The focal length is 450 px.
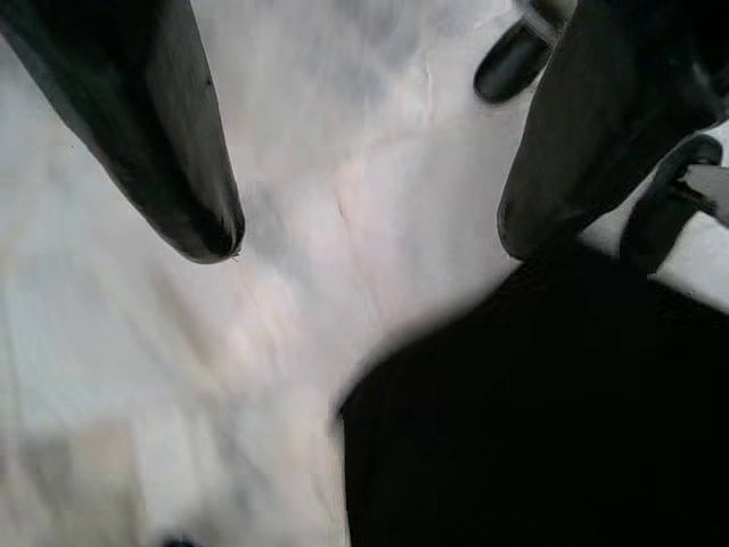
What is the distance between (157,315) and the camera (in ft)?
2.580

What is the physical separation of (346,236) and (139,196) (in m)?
0.636

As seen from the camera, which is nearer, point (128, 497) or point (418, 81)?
point (418, 81)

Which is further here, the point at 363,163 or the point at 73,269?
the point at 73,269

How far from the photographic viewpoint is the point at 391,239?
69.2cm

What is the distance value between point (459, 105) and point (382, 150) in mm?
122

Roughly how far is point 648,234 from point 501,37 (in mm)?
316

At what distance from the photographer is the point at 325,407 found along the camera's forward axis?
2.490 feet

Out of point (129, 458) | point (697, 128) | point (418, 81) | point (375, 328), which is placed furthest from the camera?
point (129, 458)

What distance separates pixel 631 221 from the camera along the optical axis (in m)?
0.589

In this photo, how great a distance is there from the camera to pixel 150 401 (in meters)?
0.814

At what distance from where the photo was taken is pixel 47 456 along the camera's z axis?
2.835ft

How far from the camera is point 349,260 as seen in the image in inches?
27.90

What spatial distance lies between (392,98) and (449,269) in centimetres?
25.9

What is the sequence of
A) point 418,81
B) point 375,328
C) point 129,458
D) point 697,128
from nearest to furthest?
point 697,128 → point 418,81 → point 375,328 → point 129,458

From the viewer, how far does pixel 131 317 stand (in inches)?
31.40

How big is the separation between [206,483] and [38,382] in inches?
14.53

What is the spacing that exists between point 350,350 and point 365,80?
40.5cm

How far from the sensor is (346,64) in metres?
0.638

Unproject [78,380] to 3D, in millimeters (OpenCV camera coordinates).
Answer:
(-522, 180, 831)

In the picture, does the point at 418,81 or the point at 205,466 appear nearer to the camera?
the point at 418,81

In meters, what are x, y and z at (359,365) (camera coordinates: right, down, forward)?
(-0.005, 0.135, 0.737)

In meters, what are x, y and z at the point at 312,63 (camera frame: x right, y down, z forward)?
(-0.072, -0.313, 0.649)
